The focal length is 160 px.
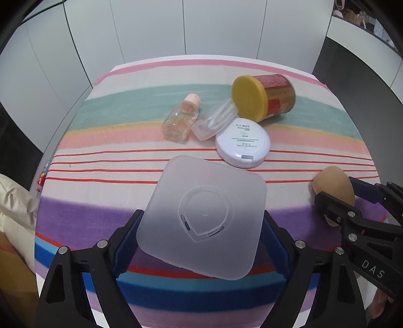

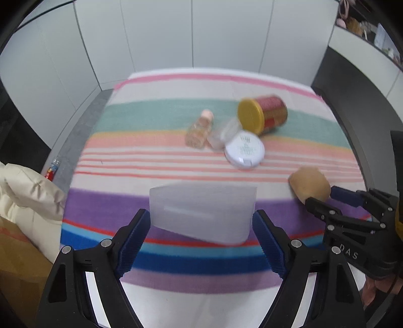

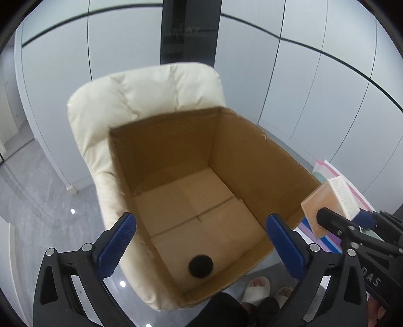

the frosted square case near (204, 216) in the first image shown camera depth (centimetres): 9.8
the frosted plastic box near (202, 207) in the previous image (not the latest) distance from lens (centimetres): 12.9
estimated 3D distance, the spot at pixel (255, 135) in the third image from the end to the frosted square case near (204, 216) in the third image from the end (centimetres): 9.6
